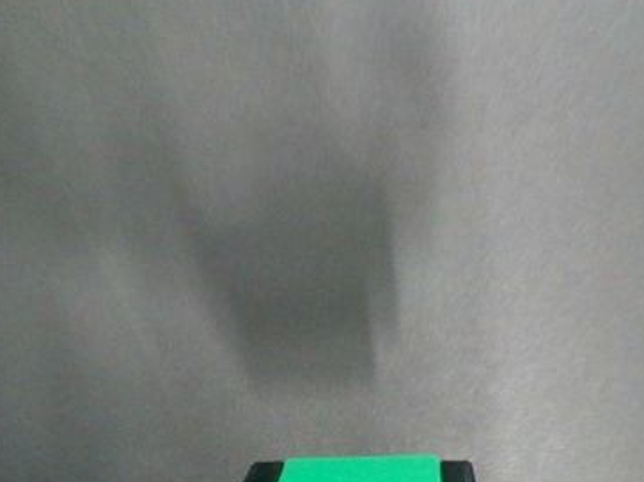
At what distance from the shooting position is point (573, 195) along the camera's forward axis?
0.187 meters

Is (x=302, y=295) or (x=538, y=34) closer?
(x=538, y=34)

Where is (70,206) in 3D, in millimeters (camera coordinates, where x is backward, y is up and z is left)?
(-197, 9, 68)

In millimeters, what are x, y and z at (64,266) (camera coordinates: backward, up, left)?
(-201, -7, 71)

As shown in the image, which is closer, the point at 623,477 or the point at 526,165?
the point at 526,165

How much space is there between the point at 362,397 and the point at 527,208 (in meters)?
0.075

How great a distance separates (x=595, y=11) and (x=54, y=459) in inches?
8.02

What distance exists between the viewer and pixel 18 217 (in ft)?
0.650

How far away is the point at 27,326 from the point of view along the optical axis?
207mm

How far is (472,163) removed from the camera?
18.6 centimetres

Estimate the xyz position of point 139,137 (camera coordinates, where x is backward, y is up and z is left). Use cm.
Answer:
(-19.0, 2.7, 4.8)

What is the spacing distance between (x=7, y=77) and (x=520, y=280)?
148 millimetres

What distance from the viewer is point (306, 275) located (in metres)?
0.198

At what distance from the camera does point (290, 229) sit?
0.638 feet

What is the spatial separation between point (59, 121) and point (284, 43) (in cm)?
6.3

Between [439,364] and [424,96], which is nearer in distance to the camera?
[424,96]

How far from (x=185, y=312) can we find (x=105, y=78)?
0.067 meters

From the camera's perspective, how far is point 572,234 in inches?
7.48

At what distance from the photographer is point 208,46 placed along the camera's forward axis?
0.601 feet

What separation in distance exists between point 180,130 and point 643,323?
0.472ft

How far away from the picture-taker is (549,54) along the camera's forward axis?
17.8 centimetres
